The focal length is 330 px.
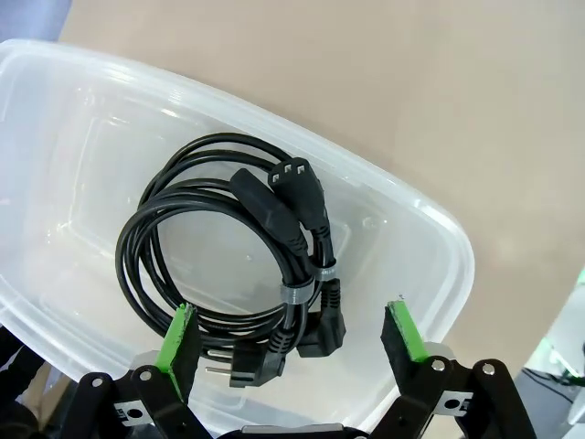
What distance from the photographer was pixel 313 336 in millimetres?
237

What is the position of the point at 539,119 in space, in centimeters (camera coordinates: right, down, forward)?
(22.2, -9.5, 22.5)

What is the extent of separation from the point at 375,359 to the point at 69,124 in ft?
1.188

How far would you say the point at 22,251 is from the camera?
0.231 m

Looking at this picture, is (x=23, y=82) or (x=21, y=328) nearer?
(x=23, y=82)

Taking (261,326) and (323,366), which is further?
(323,366)

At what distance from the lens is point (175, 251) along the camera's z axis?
27.6cm

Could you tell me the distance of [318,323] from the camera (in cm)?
23.8

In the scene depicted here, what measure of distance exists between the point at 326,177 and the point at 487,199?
14.3 centimetres

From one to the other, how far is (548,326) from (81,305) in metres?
0.479

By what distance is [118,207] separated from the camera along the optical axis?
26.7cm

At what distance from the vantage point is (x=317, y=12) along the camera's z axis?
0.718 feet

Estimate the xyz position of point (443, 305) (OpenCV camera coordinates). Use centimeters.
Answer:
(7.9, 4.1, 15.5)

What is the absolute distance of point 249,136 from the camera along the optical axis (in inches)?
8.59

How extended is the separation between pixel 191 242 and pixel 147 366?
18.3 cm

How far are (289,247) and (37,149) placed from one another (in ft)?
0.761

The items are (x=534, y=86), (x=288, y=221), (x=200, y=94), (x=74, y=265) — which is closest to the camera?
(x=200, y=94)

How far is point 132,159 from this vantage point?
25.4cm

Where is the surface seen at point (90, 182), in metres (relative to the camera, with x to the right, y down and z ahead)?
(-0.180, -0.039, 0.260)

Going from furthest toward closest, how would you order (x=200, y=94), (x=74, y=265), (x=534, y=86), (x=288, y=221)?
(x=74, y=265), (x=534, y=86), (x=288, y=221), (x=200, y=94)

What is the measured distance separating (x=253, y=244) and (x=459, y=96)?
0.208 m

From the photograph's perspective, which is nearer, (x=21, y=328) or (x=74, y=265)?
(x=21, y=328)

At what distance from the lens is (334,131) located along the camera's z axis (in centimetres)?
24.5
